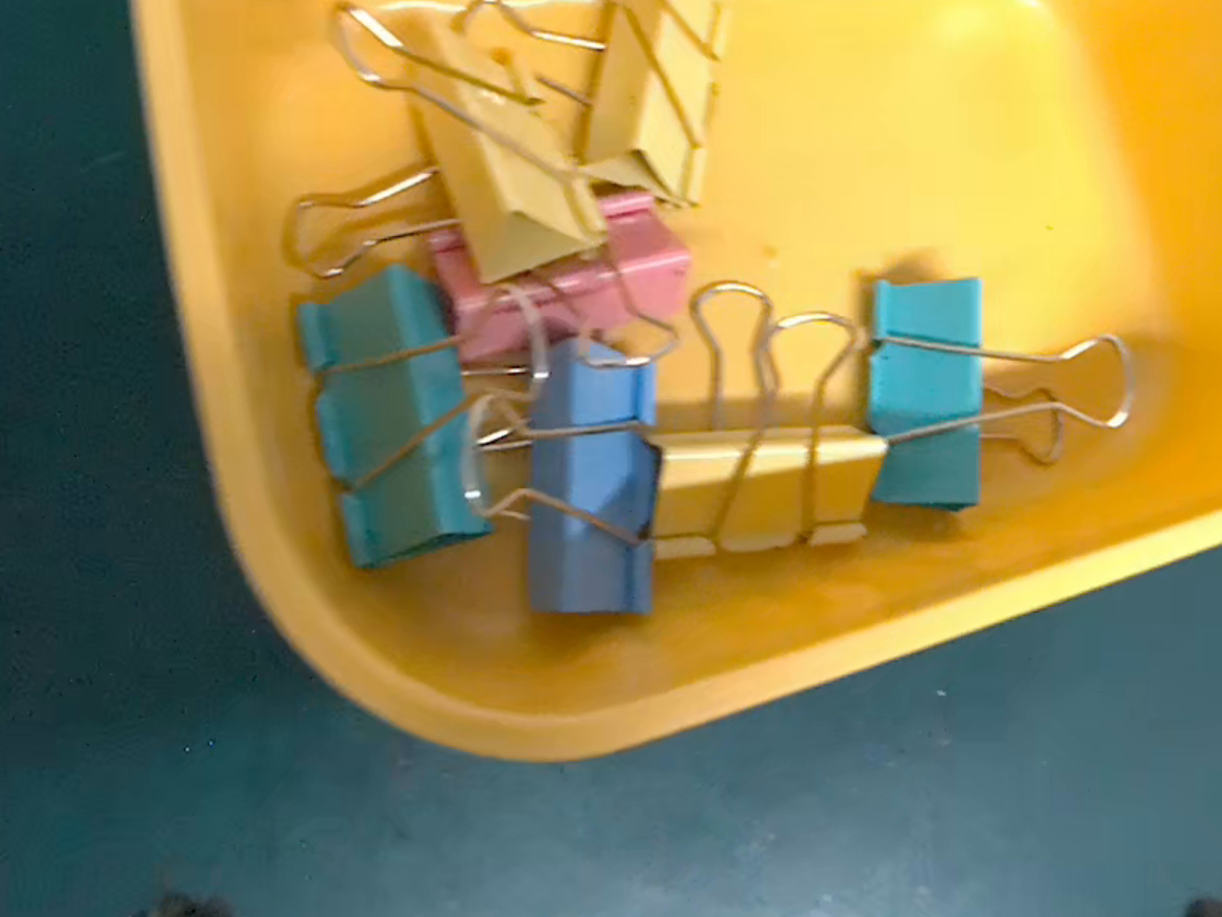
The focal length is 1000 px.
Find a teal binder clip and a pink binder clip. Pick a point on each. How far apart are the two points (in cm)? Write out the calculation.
Teal binder clip: pixel (380, 344), depth ≈ 19.3 cm
Pink binder clip: pixel (626, 284), depth ≈ 20.6 cm
Difference across the image ≈ 4.8 cm
Depth difference = 20.6 − 19.3 = 1.3 cm
Total distance = √(difference across the image² + depth difference²) = √(4.8² + 1.3²) = 5.0 cm
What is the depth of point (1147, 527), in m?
0.192
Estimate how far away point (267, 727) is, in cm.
19.2
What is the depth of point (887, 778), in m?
0.231
